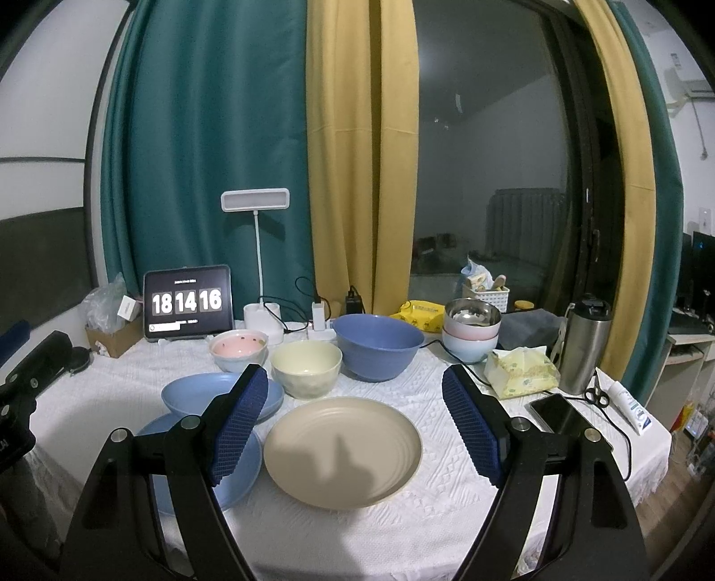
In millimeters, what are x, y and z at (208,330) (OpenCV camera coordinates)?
(-357, 94, 605)

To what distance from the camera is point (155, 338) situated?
547 millimetres

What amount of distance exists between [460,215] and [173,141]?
968 millimetres

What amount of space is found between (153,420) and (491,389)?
1.800ft

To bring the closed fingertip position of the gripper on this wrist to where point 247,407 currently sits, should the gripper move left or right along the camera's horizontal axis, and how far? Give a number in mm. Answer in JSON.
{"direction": "left", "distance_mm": 41}

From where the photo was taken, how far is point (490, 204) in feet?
3.146

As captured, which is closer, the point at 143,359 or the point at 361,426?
the point at 361,426

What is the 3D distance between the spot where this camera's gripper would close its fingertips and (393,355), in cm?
29.7

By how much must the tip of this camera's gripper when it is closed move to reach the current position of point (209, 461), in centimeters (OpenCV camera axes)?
(-4.3, 1.3, -6.9)

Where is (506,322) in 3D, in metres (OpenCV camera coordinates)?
(0.343, 0.069, 0.553)

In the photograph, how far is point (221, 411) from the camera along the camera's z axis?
0.078m

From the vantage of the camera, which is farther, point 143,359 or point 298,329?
point 298,329

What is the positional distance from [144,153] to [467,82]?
3.696ft

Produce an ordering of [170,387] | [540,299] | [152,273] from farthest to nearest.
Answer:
1. [540,299]
2. [152,273]
3. [170,387]

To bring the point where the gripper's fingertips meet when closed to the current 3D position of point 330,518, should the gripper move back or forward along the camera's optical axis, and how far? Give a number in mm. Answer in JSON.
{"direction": "forward", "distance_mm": 87}

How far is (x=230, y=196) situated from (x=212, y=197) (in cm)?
14.0

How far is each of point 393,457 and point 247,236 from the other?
564mm

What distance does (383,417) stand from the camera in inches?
14.19

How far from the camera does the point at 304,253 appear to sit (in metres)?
0.711

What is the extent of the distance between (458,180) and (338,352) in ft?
2.549

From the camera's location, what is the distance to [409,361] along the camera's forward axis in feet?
1.460

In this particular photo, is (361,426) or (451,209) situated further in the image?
(451,209)

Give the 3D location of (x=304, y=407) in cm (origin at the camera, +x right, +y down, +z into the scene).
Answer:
(-7.1, 16.7, 37.0)

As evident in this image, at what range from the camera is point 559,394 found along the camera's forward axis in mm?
351

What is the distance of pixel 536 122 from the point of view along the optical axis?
87.0cm

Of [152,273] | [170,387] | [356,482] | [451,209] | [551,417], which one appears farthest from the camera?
[451,209]

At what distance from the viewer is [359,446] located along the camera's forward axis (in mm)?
318
